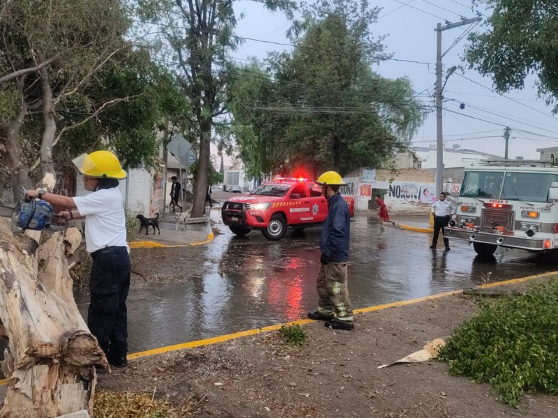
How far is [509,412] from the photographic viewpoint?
12.9 ft

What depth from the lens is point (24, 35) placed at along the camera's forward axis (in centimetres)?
834

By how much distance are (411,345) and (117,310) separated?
299cm

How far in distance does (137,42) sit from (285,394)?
7895mm

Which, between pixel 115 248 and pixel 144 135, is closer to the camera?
pixel 115 248

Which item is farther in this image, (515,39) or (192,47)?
(192,47)

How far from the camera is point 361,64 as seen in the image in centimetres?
2816

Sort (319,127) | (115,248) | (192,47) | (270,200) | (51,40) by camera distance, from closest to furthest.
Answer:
1. (115,248)
2. (51,40)
3. (270,200)
4. (192,47)
5. (319,127)

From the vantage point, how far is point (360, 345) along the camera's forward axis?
5.36 m

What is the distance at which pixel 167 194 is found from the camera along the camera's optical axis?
33312 millimetres

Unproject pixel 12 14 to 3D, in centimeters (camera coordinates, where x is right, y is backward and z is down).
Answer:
(-402, -788, -294)

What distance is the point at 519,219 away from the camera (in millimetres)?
11539

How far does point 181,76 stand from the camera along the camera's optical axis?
18.7 meters

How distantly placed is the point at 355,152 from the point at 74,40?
21263mm

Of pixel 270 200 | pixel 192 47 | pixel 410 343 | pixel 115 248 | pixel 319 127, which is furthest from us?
pixel 319 127

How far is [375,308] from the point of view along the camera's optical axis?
704 cm

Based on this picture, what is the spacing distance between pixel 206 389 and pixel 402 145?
27.6m

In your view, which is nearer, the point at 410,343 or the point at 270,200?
the point at 410,343

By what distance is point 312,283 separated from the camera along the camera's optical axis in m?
8.91

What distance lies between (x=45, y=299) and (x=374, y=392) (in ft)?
8.63

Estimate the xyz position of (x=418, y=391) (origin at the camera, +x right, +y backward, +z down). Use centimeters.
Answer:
(115, -428, 149)

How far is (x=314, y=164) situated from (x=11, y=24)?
24.0 m

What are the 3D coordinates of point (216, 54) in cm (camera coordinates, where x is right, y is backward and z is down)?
(-223, -1864, -551)
